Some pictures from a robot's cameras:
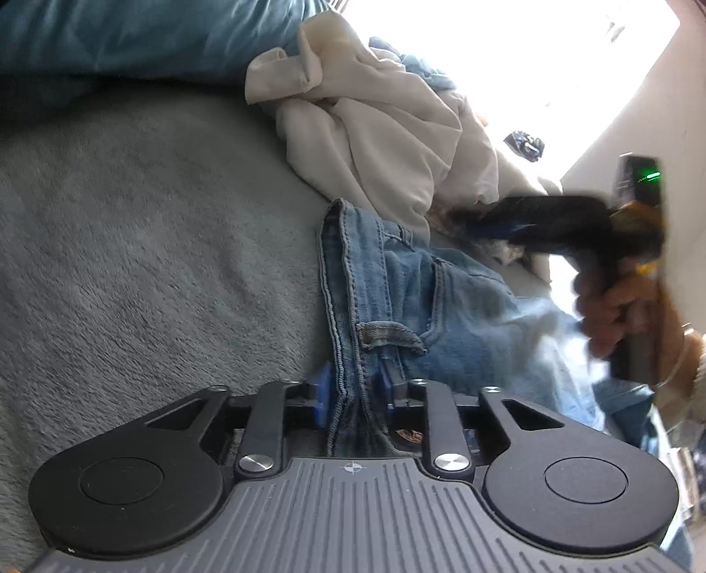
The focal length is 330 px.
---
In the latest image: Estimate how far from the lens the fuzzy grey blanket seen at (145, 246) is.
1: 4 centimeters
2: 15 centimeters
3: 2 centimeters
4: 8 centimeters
2
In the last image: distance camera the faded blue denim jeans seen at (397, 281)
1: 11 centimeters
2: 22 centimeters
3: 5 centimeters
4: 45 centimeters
2
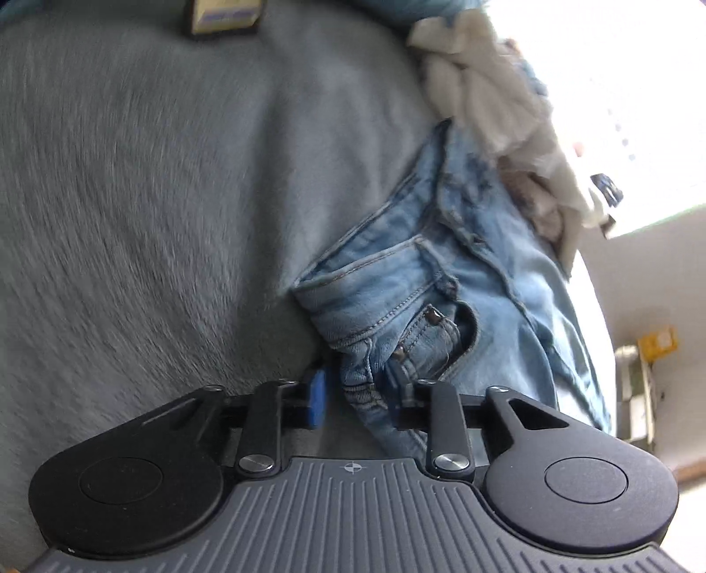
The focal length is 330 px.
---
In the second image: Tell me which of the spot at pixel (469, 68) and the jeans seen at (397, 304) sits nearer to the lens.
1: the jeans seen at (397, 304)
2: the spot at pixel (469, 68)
1
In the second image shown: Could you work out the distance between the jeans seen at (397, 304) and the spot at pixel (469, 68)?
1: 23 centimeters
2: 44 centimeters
2
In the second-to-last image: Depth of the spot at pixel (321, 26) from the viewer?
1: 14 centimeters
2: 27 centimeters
2
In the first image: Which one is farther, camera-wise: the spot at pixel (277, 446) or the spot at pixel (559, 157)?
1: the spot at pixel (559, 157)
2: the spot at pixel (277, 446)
1
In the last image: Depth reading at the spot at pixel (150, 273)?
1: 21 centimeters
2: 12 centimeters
2
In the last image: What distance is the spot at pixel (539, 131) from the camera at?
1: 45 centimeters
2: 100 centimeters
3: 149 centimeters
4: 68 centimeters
1
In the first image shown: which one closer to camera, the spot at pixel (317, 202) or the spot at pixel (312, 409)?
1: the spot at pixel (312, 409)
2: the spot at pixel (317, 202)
1
